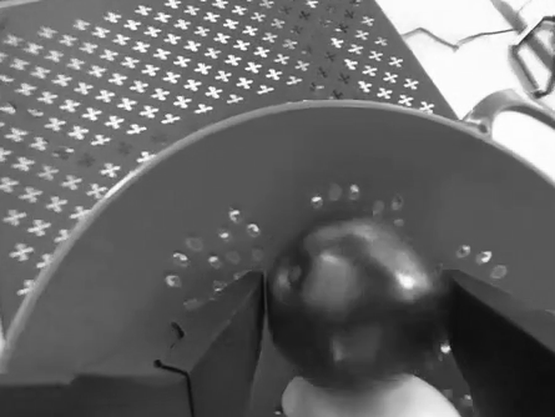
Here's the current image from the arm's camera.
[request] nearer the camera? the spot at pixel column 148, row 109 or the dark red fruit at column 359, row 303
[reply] The dark red fruit at column 359, row 303
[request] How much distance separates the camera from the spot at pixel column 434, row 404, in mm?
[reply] About 107 millimeters
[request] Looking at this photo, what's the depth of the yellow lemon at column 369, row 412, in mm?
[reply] About 105 millimeters
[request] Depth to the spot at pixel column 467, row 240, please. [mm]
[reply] About 128 millimeters
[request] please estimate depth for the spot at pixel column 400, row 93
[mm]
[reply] About 209 millimeters
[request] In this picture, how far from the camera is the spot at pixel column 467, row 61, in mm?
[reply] About 1548 millimeters
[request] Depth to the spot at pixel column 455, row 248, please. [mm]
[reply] About 131 millimeters
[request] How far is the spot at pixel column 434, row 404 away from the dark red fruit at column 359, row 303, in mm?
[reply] About 41 millimeters
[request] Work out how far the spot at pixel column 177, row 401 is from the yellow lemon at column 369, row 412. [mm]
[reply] About 68 millimeters
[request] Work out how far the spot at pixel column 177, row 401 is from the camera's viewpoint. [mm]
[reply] About 56 millimeters
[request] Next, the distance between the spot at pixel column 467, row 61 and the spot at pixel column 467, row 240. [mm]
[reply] About 1688 millimeters
